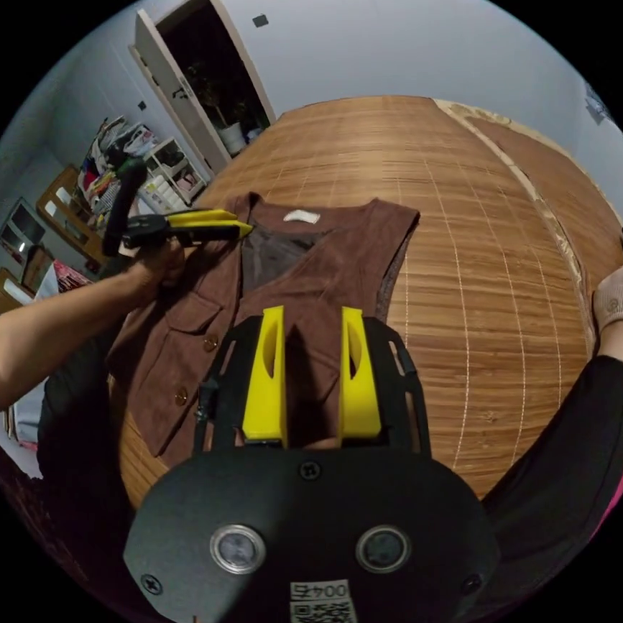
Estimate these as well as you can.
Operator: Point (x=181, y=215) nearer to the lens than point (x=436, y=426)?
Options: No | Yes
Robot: No
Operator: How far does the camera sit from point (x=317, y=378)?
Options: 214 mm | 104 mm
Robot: 214 mm
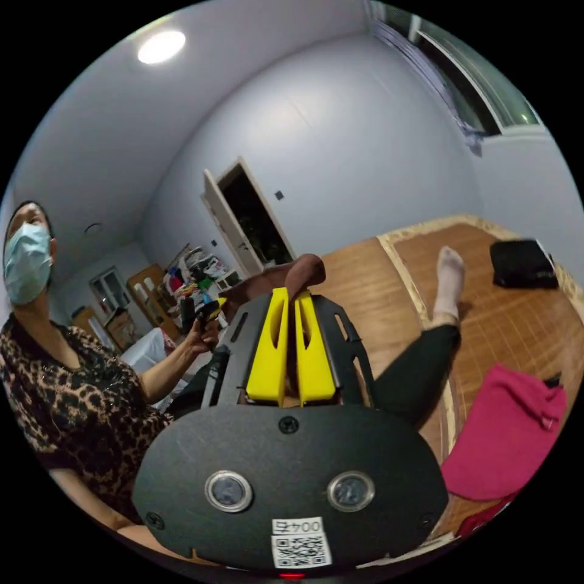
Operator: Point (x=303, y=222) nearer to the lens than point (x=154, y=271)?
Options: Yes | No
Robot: Yes
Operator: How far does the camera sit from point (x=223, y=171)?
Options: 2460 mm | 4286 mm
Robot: 2460 mm
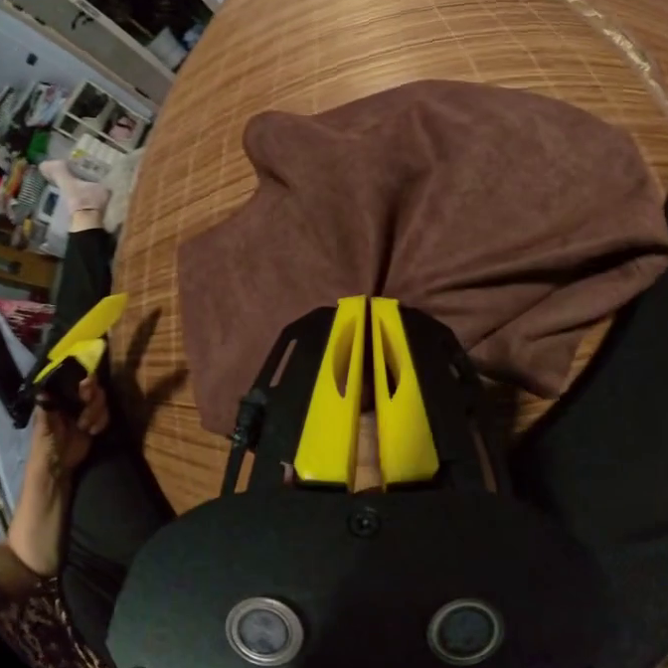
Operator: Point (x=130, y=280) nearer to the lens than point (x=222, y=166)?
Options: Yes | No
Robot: No
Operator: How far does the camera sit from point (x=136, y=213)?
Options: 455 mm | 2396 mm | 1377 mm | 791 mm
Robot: 455 mm
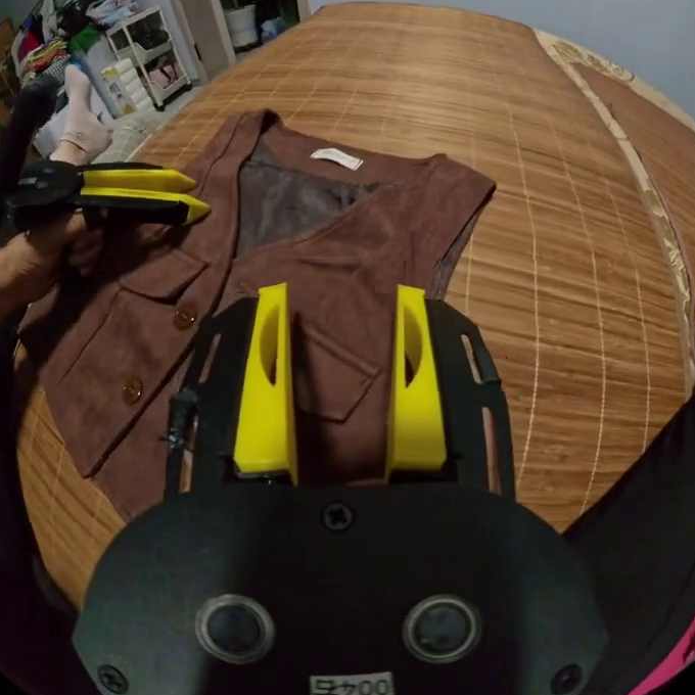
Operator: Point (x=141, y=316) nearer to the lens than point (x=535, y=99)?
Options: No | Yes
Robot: Yes
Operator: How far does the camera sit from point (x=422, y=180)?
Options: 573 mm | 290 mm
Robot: 290 mm
